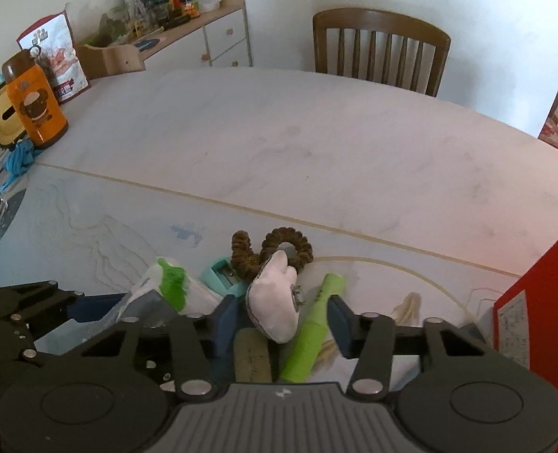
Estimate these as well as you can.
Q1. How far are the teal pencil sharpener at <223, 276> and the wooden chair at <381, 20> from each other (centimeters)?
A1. ~93.9 cm

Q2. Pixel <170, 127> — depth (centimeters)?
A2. ~37.0 cm

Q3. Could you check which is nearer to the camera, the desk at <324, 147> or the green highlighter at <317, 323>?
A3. the green highlighter

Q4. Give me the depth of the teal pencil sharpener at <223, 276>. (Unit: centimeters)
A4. ~20.4 cm

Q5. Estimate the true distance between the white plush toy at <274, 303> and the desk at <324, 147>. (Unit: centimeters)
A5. ~20.6 cm

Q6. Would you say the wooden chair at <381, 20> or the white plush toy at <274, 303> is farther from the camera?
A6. the wooden chair

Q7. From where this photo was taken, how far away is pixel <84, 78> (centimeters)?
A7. ~52.1 cm

